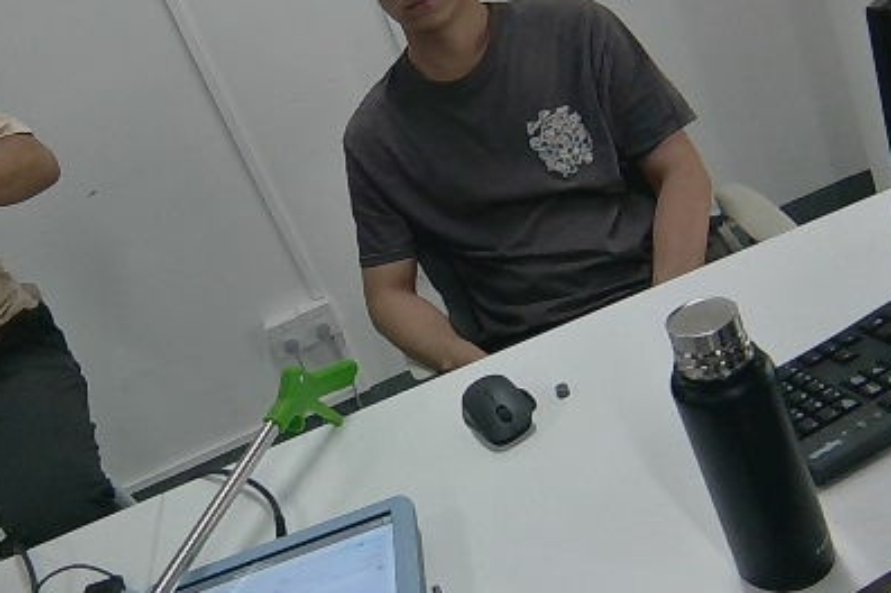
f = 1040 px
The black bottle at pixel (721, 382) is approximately 64 millimeters in width.
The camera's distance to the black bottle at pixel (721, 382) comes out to 698 millimeters.
